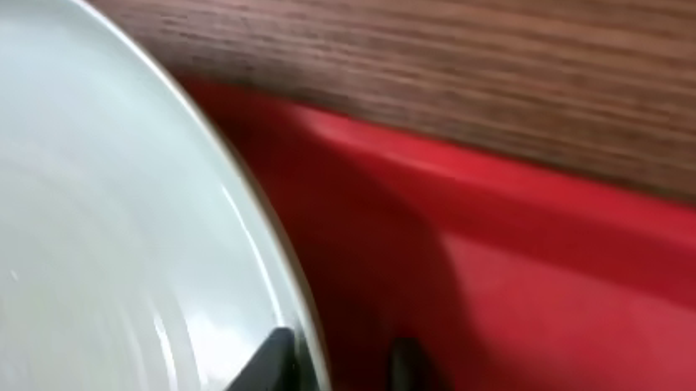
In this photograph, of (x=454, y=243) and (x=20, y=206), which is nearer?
(x=454, y=243)

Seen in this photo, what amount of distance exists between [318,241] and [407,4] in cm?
5.1

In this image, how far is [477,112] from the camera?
10.3 centimetres

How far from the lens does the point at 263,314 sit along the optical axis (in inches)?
4.16

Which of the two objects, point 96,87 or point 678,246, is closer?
point 678,246

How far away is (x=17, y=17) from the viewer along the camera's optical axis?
0.370 ft

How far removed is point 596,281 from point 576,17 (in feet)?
0.156

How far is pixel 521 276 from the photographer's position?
0.099 meters

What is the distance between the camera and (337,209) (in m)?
0.110

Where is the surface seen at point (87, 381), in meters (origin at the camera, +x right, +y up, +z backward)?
(-0.058, -0.041, -0.122)

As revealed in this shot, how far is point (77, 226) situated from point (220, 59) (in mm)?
48

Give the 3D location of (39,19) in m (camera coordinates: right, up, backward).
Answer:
(-0.065, 0.037, -0.111)

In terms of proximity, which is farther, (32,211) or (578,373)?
(32,211)

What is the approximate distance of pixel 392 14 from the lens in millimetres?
108

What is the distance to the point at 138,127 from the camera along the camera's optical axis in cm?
10.8

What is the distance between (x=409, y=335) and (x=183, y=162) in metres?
0.055

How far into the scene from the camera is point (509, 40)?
0.332ft

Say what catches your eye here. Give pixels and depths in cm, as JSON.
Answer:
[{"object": "tray", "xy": [568, 293], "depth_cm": 9.7}]
